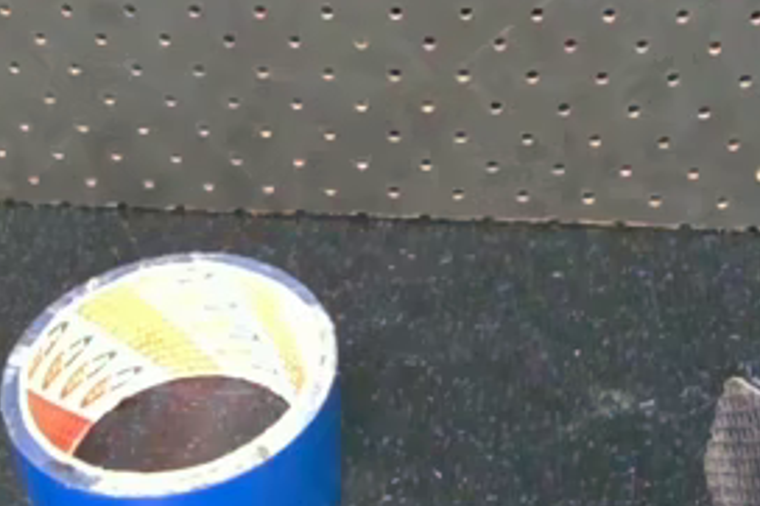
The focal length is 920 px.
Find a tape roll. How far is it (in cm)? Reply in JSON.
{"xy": [169, 401], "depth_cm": 30.1}
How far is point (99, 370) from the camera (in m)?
0.286
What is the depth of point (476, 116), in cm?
35.8
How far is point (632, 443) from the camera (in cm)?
27.9
